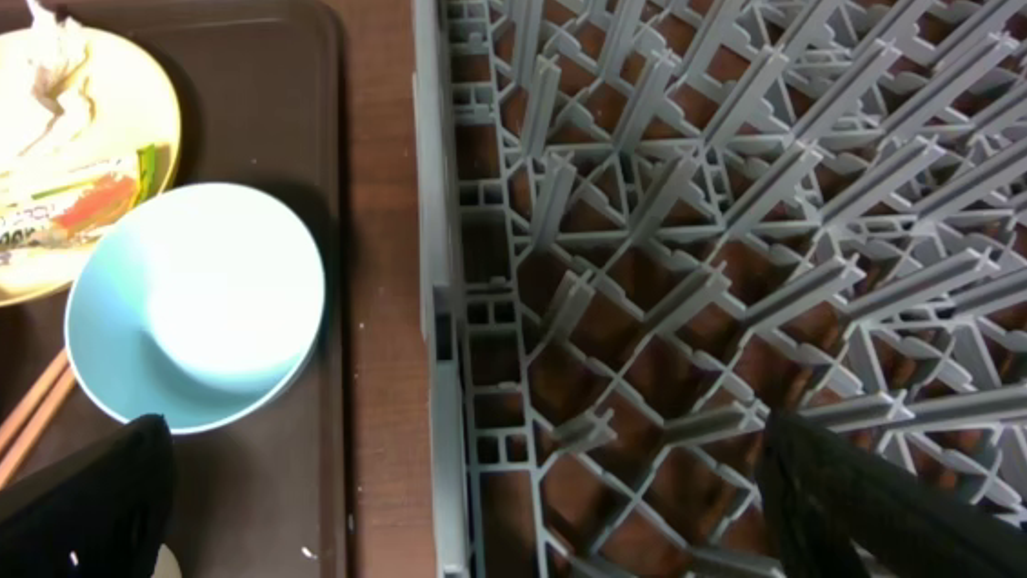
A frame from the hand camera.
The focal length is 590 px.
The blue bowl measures twelve centimetres across.
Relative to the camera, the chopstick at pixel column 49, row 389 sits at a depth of thirty centimetres.
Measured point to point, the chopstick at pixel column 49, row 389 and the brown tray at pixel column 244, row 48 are twenty-three centimetres apart.
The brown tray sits thirty-eight centimetres from the camera.
